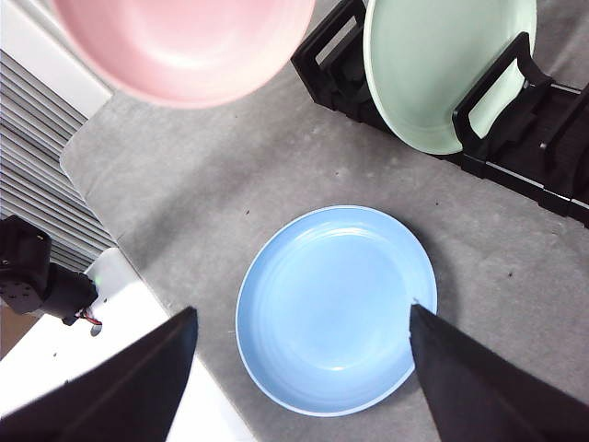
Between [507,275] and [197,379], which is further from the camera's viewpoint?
[197,379]

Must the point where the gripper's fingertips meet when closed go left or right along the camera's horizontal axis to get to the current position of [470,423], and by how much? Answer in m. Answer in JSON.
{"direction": "right", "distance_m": 0.034}

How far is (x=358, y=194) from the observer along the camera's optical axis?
0.459 m

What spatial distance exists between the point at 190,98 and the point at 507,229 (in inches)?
11.44

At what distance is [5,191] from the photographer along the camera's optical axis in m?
1.387

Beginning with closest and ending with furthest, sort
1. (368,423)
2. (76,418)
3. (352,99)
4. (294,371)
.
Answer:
1. (76,418)
2. (368,423)
3. (294,371)
4. (352,99)

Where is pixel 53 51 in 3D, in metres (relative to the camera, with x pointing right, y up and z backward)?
(-0.767, 0.522, -1.287)

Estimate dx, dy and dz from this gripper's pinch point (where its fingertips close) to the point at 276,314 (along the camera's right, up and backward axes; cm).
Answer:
(-2.7, -6.6, -29.4)

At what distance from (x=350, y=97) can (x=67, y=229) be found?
1.450 meters

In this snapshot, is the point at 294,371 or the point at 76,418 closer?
the point at 76,418

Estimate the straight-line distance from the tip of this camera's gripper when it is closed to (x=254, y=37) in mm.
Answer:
249

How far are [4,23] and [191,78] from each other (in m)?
1.256

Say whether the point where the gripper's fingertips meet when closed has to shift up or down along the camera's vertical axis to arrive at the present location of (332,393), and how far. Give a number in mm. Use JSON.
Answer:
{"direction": "down", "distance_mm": 119}

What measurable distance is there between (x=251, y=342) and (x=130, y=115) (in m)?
0.532

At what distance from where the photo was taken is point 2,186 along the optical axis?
1.375 metres

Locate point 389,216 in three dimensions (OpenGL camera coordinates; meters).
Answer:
(0.083, 0.003, -0.390)

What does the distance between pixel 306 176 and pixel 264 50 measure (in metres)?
0.215

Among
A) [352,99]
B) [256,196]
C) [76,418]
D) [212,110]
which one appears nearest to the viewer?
[76,418]

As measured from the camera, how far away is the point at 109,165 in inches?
27.69

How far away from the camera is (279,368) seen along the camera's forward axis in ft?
1.262

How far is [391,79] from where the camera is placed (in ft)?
1.192

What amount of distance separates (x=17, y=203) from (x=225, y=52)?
1.444m

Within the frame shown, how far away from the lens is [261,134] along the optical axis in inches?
22.67

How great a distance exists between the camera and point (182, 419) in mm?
421

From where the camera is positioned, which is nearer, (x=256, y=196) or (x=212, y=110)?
(x=256, y=196)

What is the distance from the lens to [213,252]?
510 millimetres

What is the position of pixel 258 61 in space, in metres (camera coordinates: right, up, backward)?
(-0.032, 0.116, -0.305)
